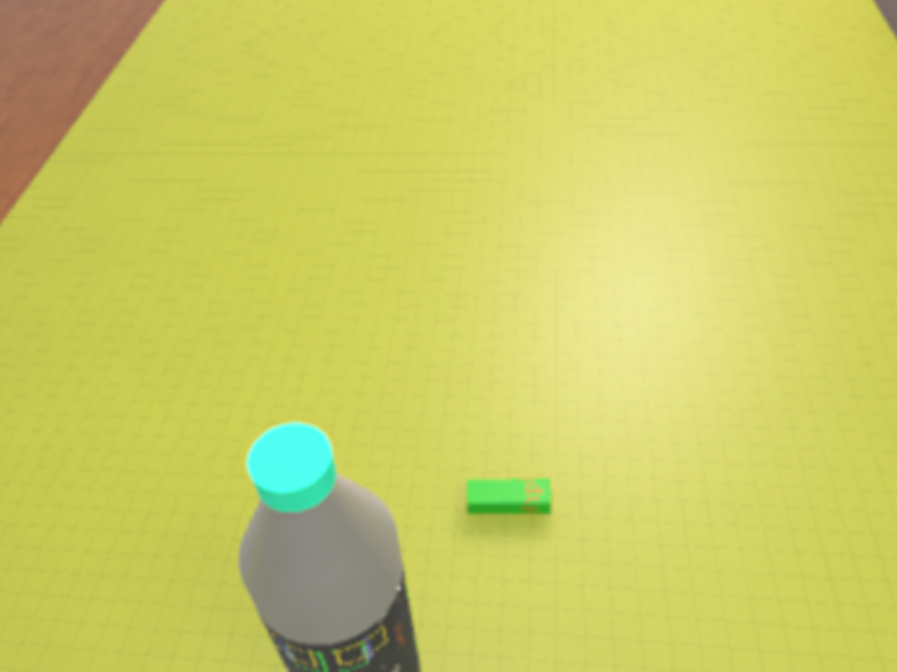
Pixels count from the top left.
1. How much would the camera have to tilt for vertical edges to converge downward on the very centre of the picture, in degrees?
~45°.
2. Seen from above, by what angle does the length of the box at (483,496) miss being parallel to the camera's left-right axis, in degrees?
~1°.
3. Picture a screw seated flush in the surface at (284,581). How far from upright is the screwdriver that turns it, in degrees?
~64°.
